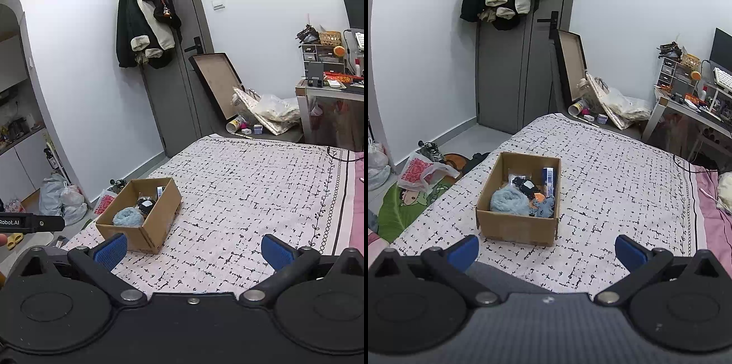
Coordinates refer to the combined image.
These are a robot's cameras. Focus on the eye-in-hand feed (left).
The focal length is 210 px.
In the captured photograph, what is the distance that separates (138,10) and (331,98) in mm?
1383

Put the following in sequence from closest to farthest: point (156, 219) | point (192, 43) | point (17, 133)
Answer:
point (156, 219) → point (192, 43) → point (17, 133)

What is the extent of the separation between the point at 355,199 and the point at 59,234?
1.81 metres

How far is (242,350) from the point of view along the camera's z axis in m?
0.03

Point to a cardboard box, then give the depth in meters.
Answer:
(157, 224), 0.481 meters

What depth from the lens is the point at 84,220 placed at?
1.51 meters

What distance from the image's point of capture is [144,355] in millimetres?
34

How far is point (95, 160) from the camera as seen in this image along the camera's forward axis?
1.58 m

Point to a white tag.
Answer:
[147,205]

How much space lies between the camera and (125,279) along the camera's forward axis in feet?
1.37

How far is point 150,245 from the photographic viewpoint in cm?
45.9

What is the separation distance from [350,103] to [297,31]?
0.48 m

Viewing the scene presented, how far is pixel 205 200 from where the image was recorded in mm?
595

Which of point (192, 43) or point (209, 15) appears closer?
point (209, 15)

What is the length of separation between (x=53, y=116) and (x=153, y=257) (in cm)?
132.0

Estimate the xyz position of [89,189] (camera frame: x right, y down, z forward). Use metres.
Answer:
(-0.750, 0.056, 1.573)

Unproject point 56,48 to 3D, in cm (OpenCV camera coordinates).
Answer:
(-93.0, -97.1, 108.1)

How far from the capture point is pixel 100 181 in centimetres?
163.8

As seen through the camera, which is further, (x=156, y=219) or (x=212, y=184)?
(x=212, y=184)
